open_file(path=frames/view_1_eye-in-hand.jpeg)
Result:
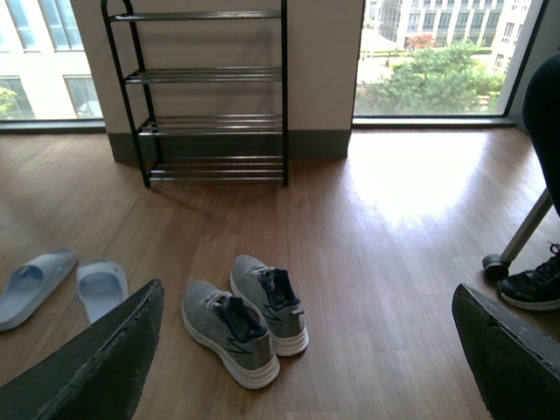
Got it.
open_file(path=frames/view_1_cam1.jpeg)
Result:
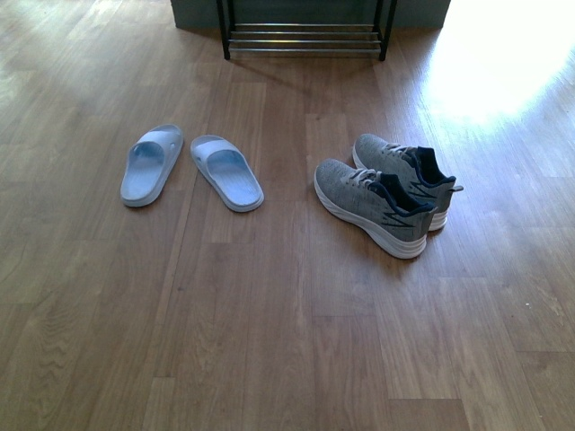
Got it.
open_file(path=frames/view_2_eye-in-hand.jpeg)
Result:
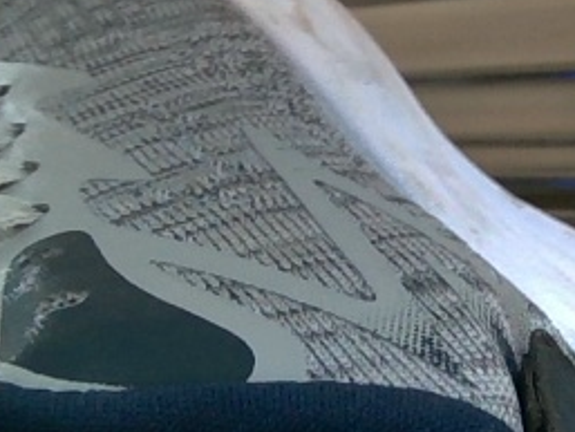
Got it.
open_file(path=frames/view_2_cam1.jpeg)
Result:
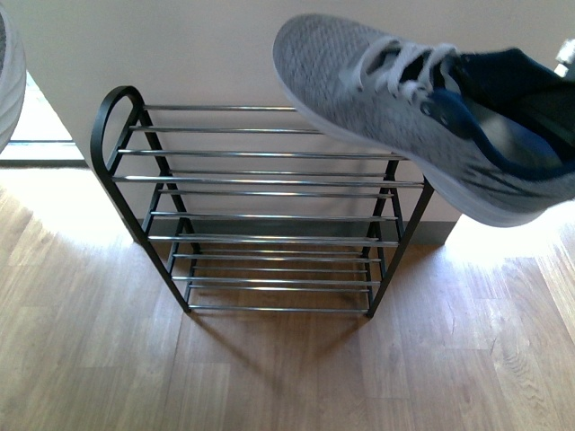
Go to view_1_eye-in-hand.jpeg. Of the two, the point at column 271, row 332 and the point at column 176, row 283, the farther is the point at column 176, row 283.
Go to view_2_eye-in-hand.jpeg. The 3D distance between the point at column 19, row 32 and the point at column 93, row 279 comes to 7.5 cm.
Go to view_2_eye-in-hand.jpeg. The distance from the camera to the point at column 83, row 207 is 11.7 cm.
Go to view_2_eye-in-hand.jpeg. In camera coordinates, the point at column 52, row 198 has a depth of 11.9 cm.
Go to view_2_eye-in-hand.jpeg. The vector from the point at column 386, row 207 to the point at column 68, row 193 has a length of 4.1 cm.
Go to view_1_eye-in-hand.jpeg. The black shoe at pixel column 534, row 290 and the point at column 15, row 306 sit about 112.7 cm from each other.
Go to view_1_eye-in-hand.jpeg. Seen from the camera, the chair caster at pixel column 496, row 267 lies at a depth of 82.4 cm.
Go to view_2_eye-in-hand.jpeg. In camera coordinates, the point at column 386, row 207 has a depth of 11.3 cm.
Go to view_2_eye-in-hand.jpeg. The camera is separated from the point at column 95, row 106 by 13.9 cm.
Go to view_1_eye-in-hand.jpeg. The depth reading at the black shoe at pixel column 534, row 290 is 76.9 cm.
